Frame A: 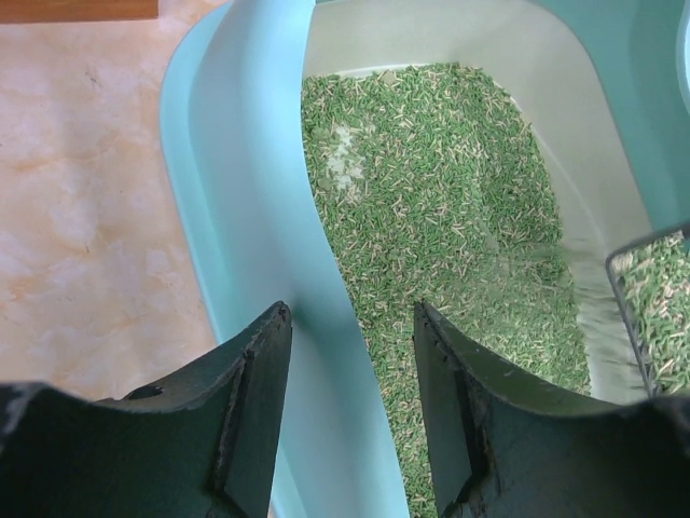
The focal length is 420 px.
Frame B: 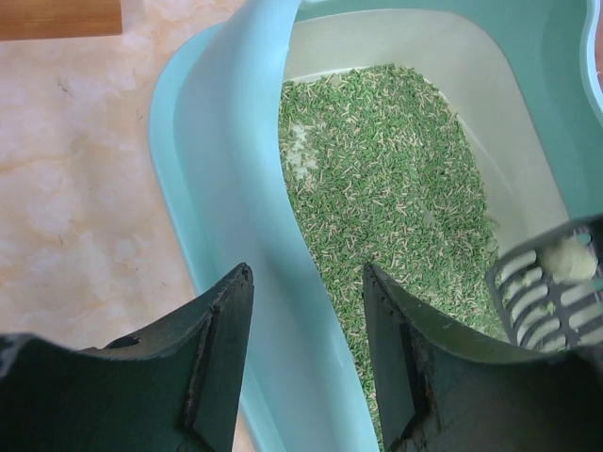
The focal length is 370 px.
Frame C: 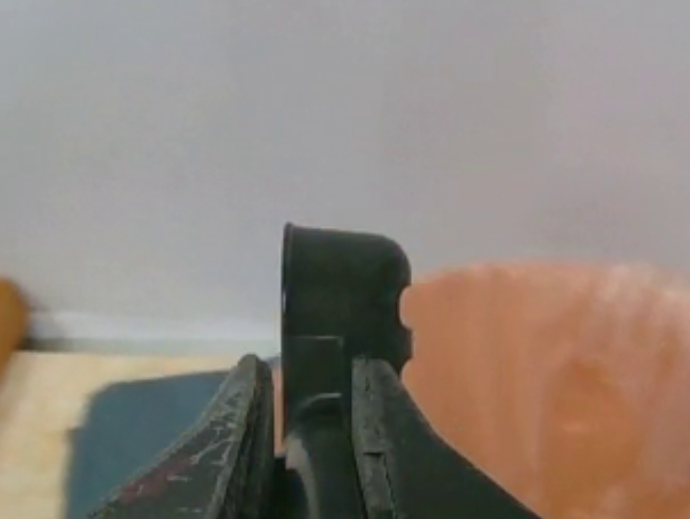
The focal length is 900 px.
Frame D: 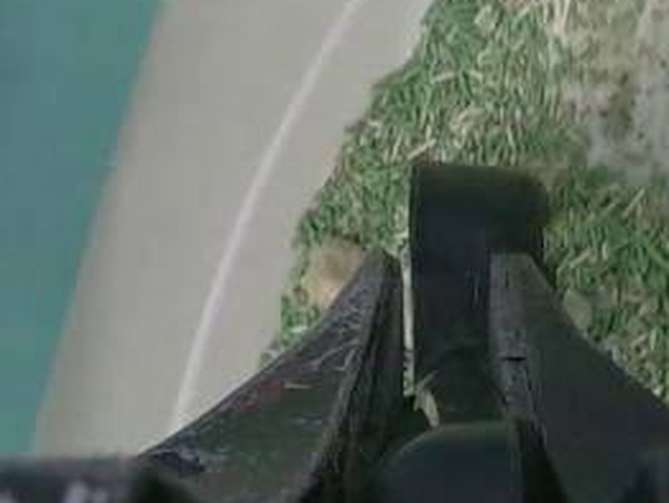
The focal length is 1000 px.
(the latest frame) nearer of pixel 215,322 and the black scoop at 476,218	the black scoop at 476,218
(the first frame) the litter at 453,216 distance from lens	0.341 m
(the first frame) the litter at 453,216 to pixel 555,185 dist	0.119 m
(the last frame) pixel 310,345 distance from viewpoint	0.108 m
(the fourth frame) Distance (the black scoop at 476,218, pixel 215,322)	0.118 m
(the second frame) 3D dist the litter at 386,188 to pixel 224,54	0.217 m
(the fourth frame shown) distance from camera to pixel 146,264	0.260 m
